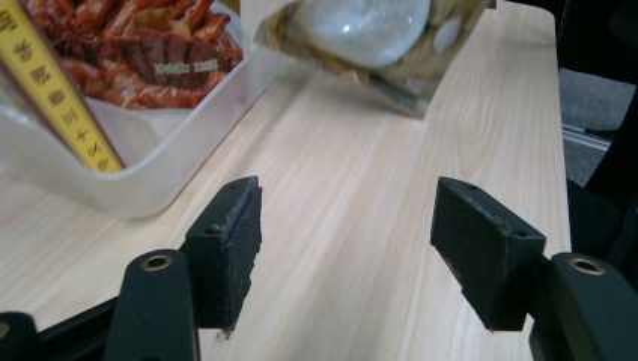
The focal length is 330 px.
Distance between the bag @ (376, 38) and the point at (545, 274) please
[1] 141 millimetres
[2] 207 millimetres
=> 2
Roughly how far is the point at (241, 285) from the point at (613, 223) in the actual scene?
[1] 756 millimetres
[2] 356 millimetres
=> 2
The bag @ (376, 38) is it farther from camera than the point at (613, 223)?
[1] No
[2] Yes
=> 1
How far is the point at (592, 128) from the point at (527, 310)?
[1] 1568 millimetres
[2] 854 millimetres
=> 1
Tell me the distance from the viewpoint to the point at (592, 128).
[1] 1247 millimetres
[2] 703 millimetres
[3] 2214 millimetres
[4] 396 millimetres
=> 1
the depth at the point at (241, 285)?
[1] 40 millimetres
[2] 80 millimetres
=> 2
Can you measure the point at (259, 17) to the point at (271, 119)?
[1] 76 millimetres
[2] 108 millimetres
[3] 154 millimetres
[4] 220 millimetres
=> 2
